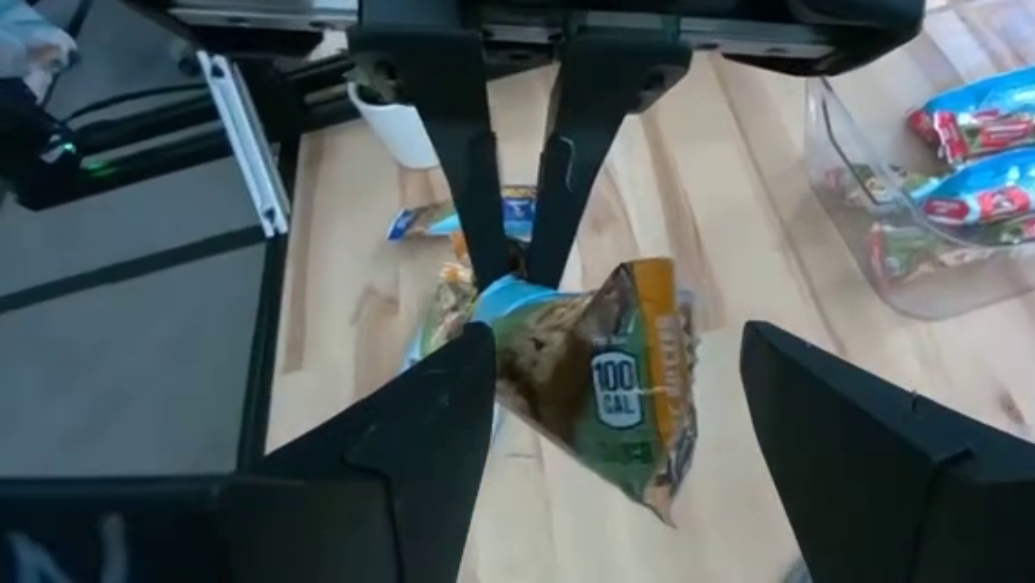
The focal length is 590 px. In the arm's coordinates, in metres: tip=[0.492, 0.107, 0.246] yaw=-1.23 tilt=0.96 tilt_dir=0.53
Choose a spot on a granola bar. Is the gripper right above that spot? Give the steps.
Granola bar: at (588, 386)
Spot straight below the gripper: (634, 356)
Gap right in the image ~ -0.008 m
Gap up in the image ~ -0.007 m
Image right, in the arm's axes = (cos(yaw), sin(yaw)) = (cos(-1.23), sin(-1.23)) = (0.334, -0.942)
Image up, in the arm's axes = (-sin(yaw), cos(yaw)) = (0.942, 0.334)
Move = gap right * image right + gap up * image up = -0.008 * (0.334, -0.942) + (-0.007) * (0.942, 0.334) = (-0.009, 0.005) m
Goal = tip + move = (0.492, 0.107) + (-0.009, 0.005) = (0.483, 0.112) m
Length of the move = sqrt((-0.009)**2 + 0.005**2) = 0.010 m
Lined up (within 0.02 m)? 0.010 < 0.02, so yes
